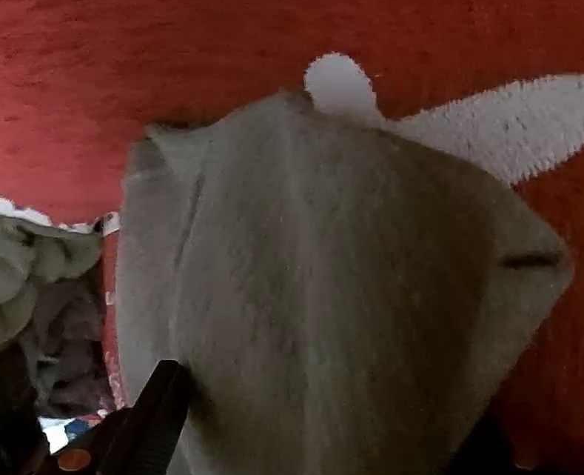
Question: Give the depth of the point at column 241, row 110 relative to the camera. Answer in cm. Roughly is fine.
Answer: 17cm

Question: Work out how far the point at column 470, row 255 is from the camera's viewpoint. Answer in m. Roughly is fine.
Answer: 0.10m

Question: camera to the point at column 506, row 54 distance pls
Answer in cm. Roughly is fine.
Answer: 9cm

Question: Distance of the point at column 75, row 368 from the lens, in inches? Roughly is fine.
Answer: 36in

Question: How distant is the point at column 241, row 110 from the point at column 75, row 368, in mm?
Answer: 942mm

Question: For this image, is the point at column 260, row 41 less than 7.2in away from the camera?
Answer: yes

